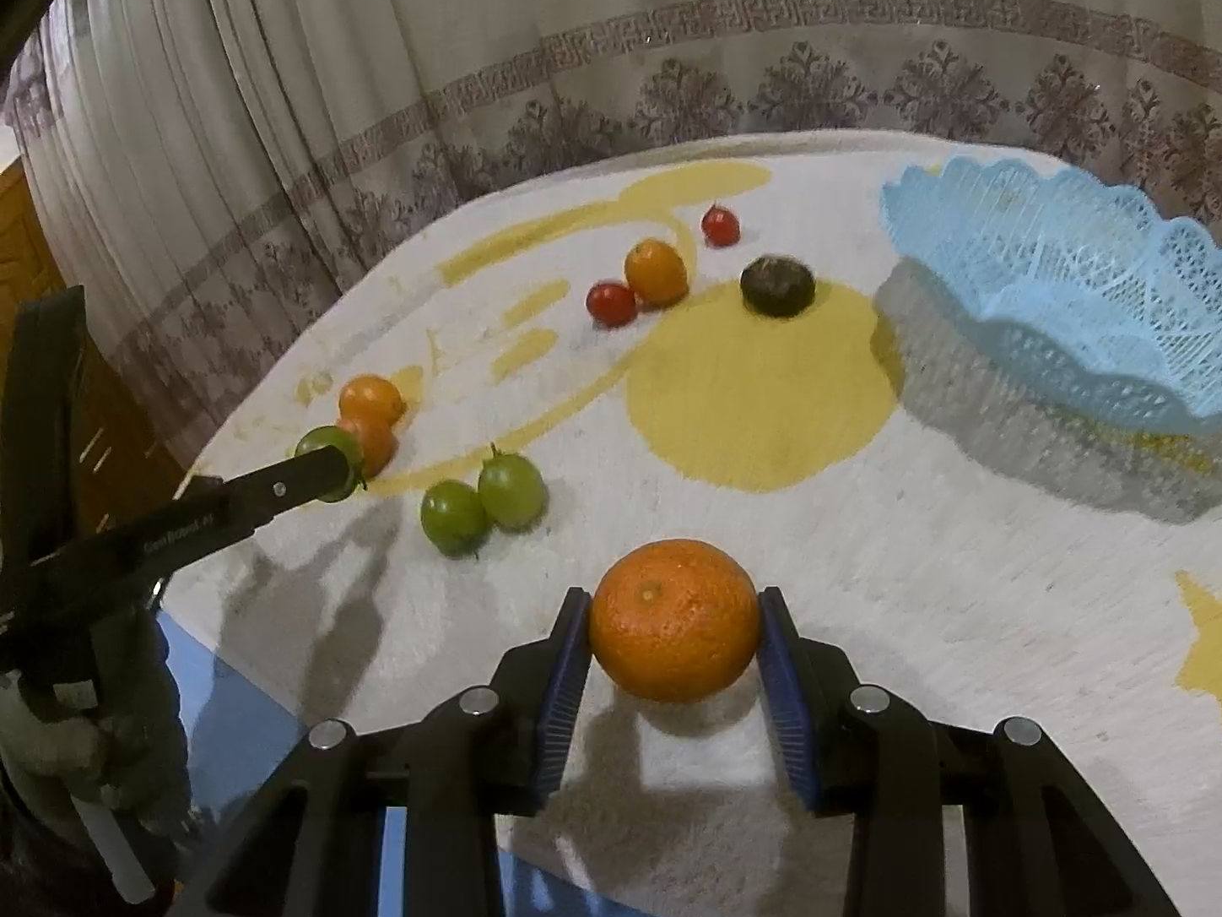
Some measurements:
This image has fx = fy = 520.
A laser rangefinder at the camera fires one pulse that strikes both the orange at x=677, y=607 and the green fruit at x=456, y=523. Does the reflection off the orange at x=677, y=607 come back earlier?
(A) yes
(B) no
(A)
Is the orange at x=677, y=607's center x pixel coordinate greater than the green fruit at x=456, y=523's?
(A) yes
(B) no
(A)
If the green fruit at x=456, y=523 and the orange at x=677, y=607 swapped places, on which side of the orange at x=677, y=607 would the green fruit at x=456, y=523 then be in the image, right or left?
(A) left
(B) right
(B)
